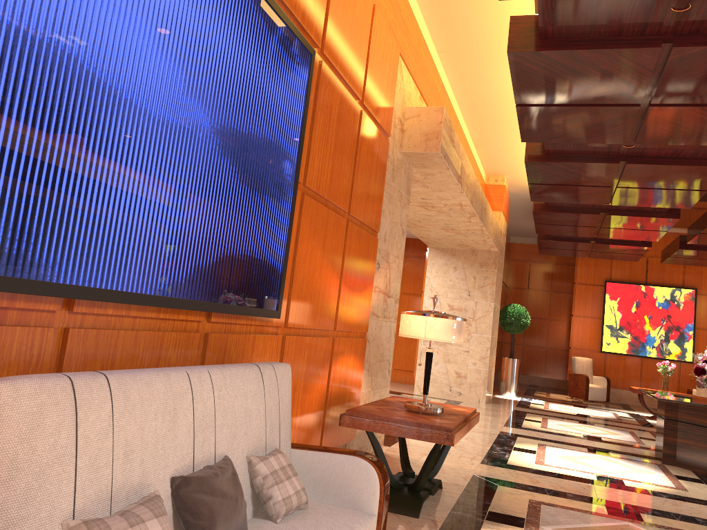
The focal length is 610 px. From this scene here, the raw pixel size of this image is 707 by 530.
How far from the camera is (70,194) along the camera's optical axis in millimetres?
1754

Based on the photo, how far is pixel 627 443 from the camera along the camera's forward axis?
319 inches

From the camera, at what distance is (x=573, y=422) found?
380 inches

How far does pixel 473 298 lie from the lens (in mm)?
11222

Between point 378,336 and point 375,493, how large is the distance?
2.66 meters

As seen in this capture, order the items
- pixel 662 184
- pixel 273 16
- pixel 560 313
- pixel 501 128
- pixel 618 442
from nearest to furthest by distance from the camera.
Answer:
1. pixel 273 16
2. pixel 662 184
3. pixel 618 442
4. pixel 501 128
5. pixel 560 313

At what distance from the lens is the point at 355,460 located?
8.76 feet

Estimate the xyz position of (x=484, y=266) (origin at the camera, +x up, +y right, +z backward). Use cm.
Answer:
(-48, 241, -1125)

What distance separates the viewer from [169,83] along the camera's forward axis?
7.05 ft

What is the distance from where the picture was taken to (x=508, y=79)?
7179 millimetres

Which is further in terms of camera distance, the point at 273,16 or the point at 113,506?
the point at 273,16

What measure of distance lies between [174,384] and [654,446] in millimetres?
7966

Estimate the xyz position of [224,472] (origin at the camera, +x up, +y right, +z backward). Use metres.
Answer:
(-0.78, -0.43, -2.05)

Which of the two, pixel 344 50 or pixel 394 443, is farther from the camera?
pixel 394 443

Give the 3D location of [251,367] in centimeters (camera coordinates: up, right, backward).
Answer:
(-52, -41, -248)

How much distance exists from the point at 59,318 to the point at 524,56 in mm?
3871

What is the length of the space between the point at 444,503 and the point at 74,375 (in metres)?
3.29

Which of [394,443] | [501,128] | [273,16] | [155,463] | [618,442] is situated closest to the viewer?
[155,463]

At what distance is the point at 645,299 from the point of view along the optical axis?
47.8ft

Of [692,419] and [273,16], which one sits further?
[692,419]

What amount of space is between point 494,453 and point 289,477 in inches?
174

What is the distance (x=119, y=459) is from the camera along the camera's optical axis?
5.45 ft

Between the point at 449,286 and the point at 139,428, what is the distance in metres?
9.94
